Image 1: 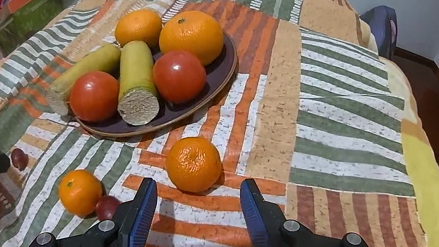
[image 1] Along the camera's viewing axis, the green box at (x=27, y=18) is 37.9 in out.
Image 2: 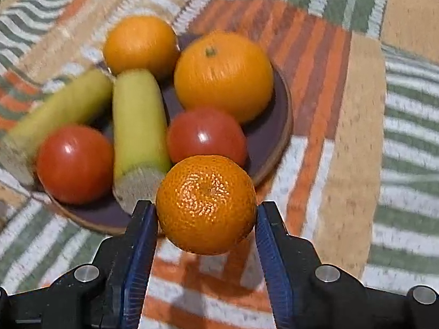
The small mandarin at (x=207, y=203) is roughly 1.4 in across.
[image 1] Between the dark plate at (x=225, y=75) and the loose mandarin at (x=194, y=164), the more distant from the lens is the dark plate.
